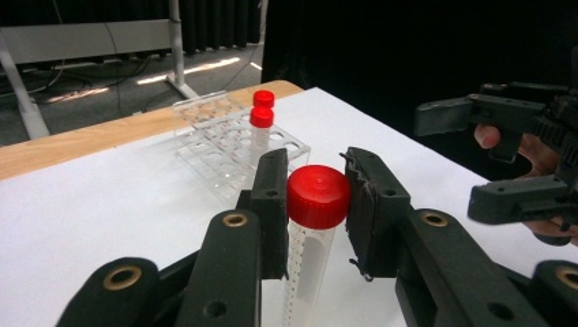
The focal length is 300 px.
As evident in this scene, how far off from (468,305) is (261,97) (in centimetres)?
25.8

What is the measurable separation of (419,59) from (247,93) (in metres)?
0.65

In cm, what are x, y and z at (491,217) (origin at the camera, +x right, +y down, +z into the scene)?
(10.4, 2.7, 15.1)

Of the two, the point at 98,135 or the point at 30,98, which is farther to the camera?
the point at 30,98

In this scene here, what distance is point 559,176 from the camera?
0.523 ft

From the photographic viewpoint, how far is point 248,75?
82.29 inches

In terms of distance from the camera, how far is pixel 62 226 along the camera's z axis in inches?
11.18

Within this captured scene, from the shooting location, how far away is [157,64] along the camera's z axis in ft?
6.59

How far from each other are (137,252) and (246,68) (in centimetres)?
206.8

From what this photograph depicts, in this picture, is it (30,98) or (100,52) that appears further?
(100,52)

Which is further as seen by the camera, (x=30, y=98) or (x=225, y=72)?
(x=225, y=72)

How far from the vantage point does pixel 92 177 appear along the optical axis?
1.106 feet

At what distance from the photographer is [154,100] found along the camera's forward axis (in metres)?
1.66

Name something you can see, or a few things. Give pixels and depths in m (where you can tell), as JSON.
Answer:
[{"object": "red-capped tube", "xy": [314, 232], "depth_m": 0.094}, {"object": "clear rack", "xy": [235, 145]}]

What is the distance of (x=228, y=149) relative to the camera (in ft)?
1.00

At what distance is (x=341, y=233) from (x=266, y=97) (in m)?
0.17

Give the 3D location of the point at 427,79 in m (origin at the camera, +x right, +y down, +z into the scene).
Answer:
(0.445, -0.273, 0.949)

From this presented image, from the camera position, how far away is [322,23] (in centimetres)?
130.6
